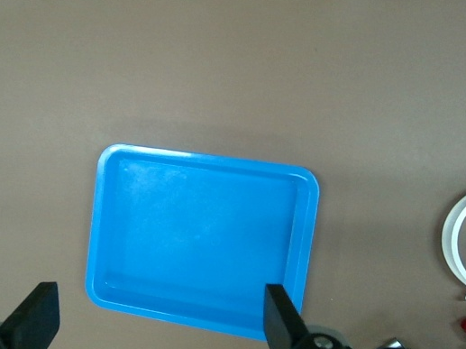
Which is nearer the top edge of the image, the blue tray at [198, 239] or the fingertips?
the blue tray at [198, 239]
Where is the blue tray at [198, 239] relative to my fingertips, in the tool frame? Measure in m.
0.03 to the right; 0.08 down; 0.38 forward
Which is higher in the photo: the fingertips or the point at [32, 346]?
the fingertips
